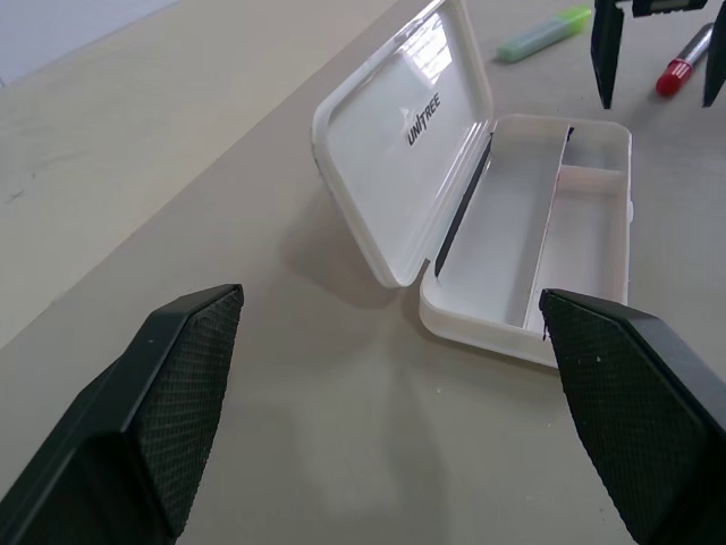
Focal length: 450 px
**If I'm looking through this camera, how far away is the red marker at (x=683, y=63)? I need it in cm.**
Depth: 32 centimetres.

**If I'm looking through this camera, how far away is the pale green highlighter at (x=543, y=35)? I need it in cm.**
Depth: 38 centimetres.

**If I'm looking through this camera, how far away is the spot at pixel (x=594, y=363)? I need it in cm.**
Depth: 8 centimetres.

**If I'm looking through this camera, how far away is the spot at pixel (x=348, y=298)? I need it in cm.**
Depth: 21 centimetres.

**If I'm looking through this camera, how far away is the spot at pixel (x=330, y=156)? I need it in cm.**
Depth: 15 centimetres.

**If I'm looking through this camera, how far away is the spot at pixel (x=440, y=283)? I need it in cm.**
Depth: 21 centimetres.

